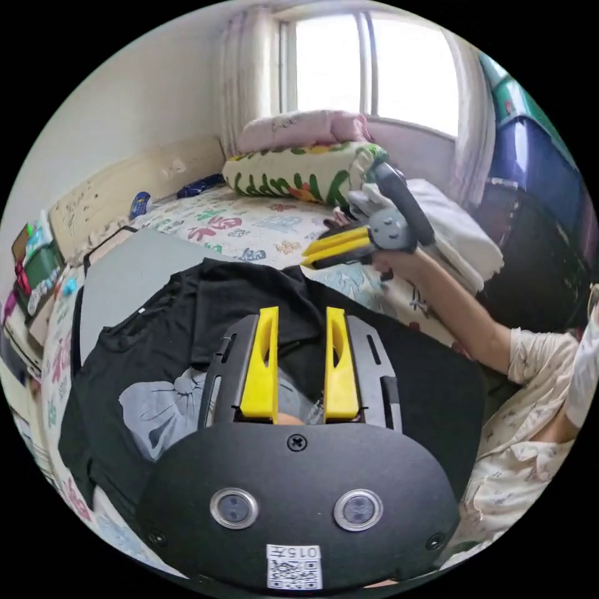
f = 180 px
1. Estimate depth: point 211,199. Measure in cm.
Roughly 192.8 centimeters
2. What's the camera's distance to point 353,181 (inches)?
Roughly 44.9 inches
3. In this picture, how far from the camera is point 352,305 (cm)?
Roughly 59.9 centimeters
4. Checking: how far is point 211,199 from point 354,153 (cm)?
Roughly 187.4 centimeters
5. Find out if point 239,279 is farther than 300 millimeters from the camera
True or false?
True
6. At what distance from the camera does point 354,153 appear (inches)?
Roughly 41.6 inches
